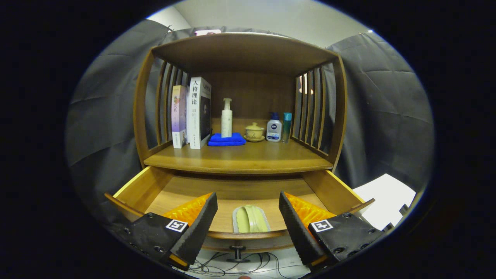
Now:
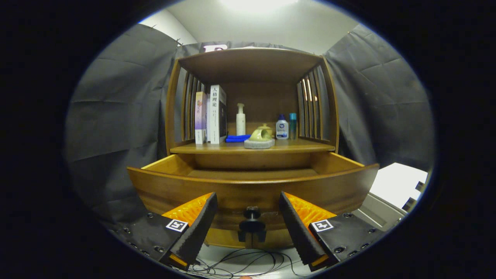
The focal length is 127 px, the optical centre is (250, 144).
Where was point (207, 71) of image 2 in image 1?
[190, 58]
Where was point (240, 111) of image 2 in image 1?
[226, 107]
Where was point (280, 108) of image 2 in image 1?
[274, 104]
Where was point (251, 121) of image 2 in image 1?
[239, 117]
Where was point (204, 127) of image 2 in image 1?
[182, 128]
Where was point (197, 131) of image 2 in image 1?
[175, 133]
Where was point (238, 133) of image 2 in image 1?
[223, 134]
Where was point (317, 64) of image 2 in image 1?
[327, 61]
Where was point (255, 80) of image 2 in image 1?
[247, 69]
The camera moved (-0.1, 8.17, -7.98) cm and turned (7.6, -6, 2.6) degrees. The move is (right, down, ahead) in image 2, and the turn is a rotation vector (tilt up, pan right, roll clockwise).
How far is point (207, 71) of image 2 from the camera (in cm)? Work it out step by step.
Match in image 1: (190, 58)
Lens distortion: too large to triangulate
Estimated depth ≈ 45.2 cm
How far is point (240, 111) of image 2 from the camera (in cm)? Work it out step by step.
Match in image 1: (226, 107)
Lens distortion: too large to triangulate
Estimated depth ≈ 58.9 cm
